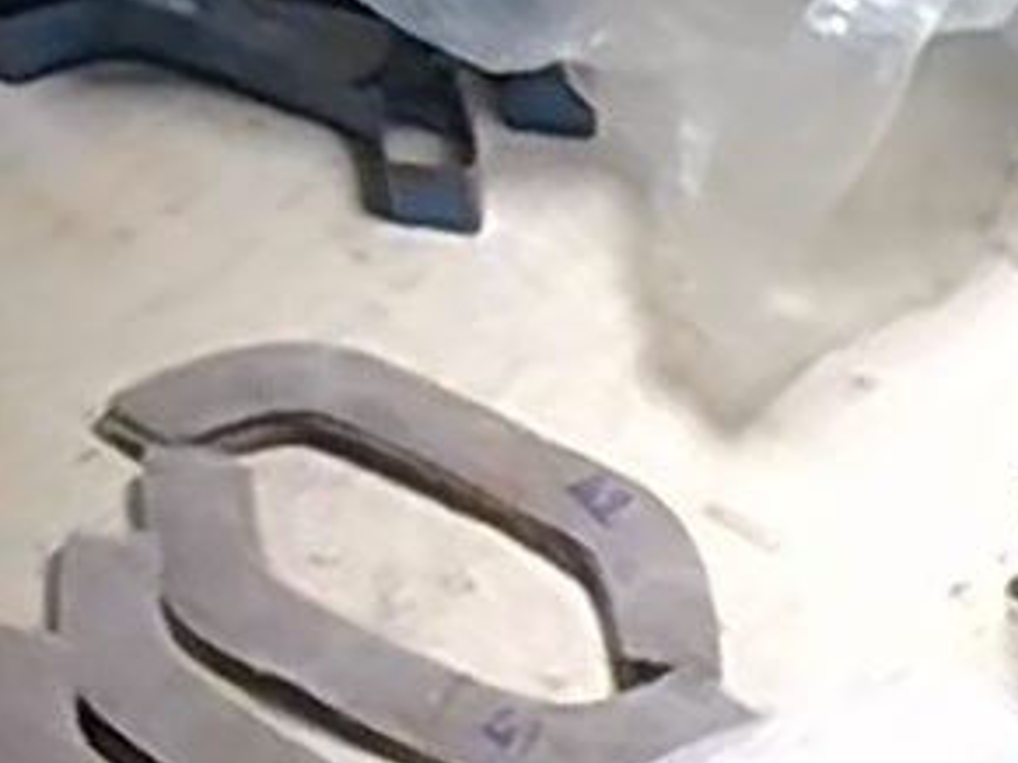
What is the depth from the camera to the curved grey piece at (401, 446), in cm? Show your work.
Edge pixels: (123, 391), (723, 673)
True size across the view ≈ 21.6 cm
Size in the image = sqrt((723 - 123)^2 + (673 - 391)^2) = 663 px
Focal length ≈ 2660 px
Distance from the camera = focal length * true size / size in the image = 2660 * 21.6 / 663 = 86.7 cm
